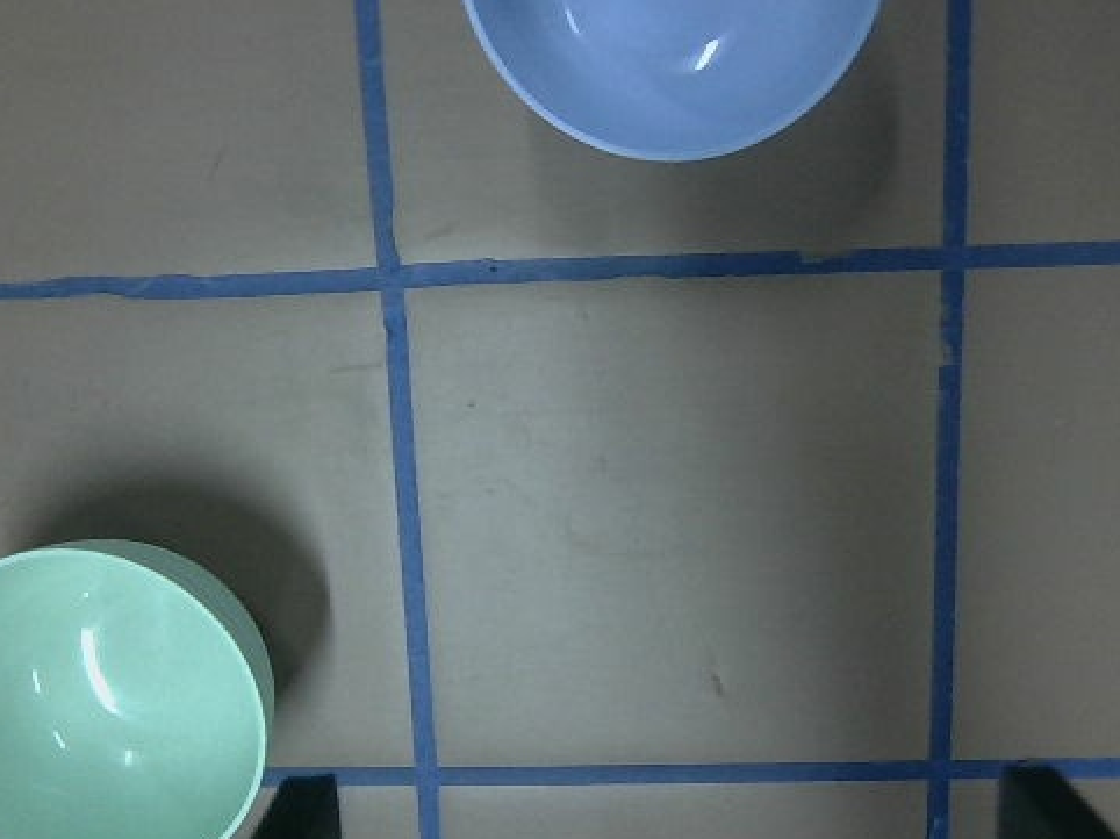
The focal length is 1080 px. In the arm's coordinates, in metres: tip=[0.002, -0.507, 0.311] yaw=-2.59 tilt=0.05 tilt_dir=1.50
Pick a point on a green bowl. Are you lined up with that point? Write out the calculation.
Green bowl: pixel (89, 682)
Going straight down, the gripper lands at: (632, 426)
Offset right in the picture ≈ -0.253 m
Offset up in the picture ≈ -0.114 m
Picture right, in the arm's axes = (cos(yaw), sin(yaw)) = (cos(-2.59), sin(-2.59)) = (-0.852, -0.524)
Picture up, in the arm's axes = (-sin(yaw), cos(yaw)) = (0.524, -0.852)
Move = offset right * picture right + offset up * picture up = -0.253 * (-0.852, -0.524) + (-0.114) * (0.524, -0.852) = (0.156, 0.230) m
Goal = tip + move = (0.002, -0.507) + (0.156, 0.230) = (0.158, -0.277) m
Length of the move = sqrt(0.156^2 + 0.230^2) = 0.278 m
Lined up (within 0.02 m)? 0.278 >= 0.02, so no
